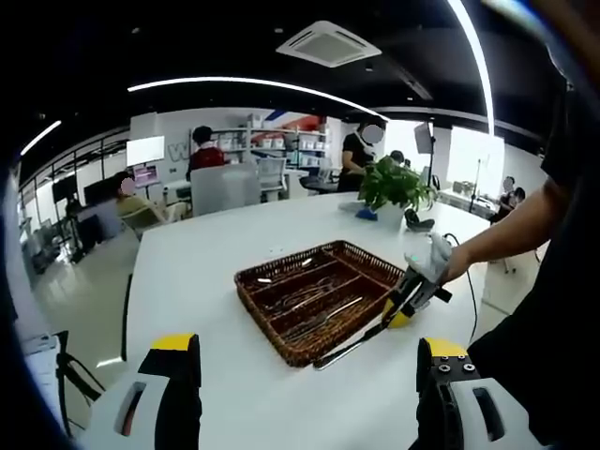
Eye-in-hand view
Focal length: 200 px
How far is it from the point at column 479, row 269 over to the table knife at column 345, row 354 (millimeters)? Roughly 648 mm.
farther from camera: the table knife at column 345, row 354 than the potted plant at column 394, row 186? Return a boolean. false
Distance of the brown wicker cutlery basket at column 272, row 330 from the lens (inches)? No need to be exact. Around 11 in.
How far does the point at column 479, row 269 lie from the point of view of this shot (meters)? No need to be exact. Roughly 0.55 m.
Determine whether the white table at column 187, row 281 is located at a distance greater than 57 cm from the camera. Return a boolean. false
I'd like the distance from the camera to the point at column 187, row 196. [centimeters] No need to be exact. It's 275 cm away.
